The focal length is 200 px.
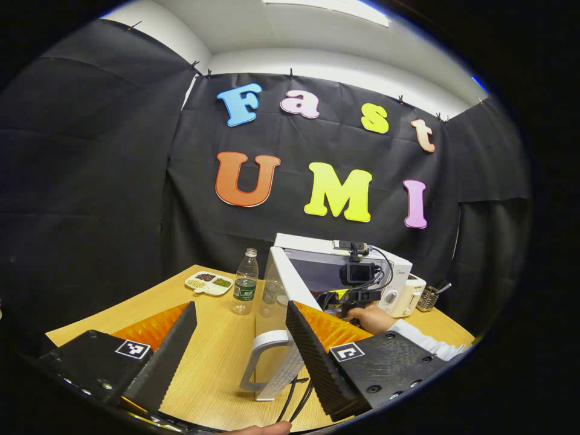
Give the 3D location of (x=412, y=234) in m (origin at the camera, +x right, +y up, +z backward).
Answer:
(0.673, -0.093, -0.889)

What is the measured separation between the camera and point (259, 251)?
0.840 m

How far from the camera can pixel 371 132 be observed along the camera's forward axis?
94.3 cm

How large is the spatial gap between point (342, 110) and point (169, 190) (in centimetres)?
105.2

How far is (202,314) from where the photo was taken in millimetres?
404

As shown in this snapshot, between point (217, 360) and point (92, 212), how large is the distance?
2.300 ft

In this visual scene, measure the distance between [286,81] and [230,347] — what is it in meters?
1.399

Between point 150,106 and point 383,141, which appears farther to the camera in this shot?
point 383,141

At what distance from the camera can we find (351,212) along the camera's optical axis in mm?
903

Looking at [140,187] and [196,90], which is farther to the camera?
[196,90]

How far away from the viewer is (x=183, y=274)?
61.5 centimetres

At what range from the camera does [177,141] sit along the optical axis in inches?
29.79

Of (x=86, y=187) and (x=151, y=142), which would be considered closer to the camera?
(x=86, y=187)

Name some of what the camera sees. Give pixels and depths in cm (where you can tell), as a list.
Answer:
- table [215,362]: 24.5 cm
- white appliance [411,295]
- clear water bottle [246,283]
- white microwave [396,266]: 43.4 cm
- handle [263,356]

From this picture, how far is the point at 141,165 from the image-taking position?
605mm

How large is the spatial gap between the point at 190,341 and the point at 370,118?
1.359 metres

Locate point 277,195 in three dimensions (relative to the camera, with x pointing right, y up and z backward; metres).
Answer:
(-0.058, 0.115, -0.879)

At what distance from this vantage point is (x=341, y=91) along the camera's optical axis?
93.5 cm
